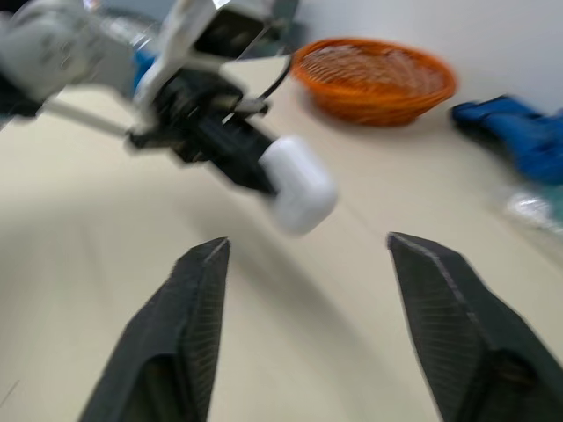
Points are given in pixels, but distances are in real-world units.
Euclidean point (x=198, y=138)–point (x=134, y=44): 8.8 cm
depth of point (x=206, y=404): 7.1 cm
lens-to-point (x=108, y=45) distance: 24.2 cm
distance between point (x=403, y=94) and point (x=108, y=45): 52.2 cm
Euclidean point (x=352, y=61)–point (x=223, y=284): 67.7 cm
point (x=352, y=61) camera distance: 67.1 cm
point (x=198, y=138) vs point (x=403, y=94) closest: Point (x=198, y=138)
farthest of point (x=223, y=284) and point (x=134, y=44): Point (x=134, y=44)
